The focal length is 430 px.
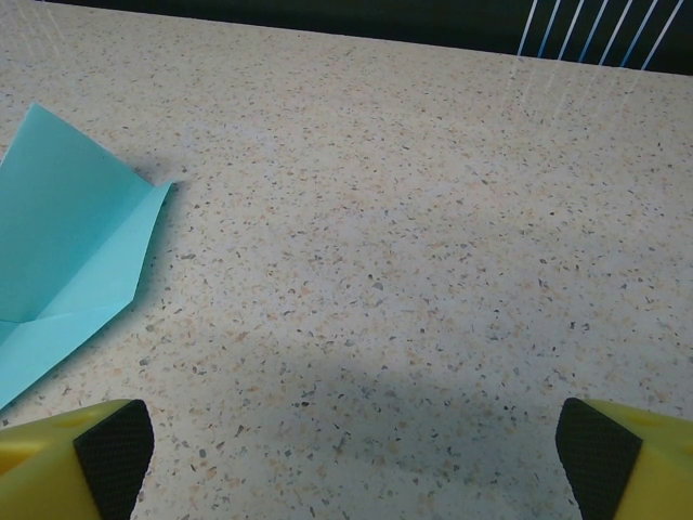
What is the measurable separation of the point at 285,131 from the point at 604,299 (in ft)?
0.735

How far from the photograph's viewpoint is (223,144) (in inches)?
11.35

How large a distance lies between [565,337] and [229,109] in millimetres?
270

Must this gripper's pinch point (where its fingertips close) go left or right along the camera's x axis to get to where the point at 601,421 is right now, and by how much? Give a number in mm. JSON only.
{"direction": "right", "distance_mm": 46}

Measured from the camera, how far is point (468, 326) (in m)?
0.201

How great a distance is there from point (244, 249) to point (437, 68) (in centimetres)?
24.6

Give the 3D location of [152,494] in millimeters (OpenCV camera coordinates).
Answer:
(-72, 84, 154)

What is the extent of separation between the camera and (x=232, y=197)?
25.5 centimetres

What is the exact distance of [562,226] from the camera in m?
0.244

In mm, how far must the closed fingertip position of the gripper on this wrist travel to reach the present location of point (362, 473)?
80

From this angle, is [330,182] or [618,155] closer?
[330,182]

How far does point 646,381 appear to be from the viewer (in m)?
0.185

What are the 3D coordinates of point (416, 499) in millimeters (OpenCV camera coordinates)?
(25, 86, 154)

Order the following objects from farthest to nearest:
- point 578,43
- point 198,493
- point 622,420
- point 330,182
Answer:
point 578,43 > point 330,182 > point 198,493 > point 622,420

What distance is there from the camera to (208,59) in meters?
0.366

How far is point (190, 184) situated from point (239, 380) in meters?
0.137

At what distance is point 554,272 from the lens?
223 millimetres

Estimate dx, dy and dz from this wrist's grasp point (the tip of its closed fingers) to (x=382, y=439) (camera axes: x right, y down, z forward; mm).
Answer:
(12, 35, 75)

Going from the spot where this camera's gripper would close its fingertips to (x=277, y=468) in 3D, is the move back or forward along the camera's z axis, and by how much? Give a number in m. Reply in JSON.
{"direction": "forward", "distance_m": 0.067}

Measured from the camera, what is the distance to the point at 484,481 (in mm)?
158

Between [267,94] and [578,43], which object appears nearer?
[267,94]

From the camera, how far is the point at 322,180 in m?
0.266

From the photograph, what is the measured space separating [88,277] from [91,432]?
162 millimetres

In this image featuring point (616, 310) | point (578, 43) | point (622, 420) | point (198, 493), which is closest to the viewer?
point (622, 420)

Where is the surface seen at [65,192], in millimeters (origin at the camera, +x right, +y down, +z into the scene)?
(-143, -37, 213)

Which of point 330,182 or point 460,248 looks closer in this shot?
point 460,248

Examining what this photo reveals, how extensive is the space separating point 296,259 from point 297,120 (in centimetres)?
13.2
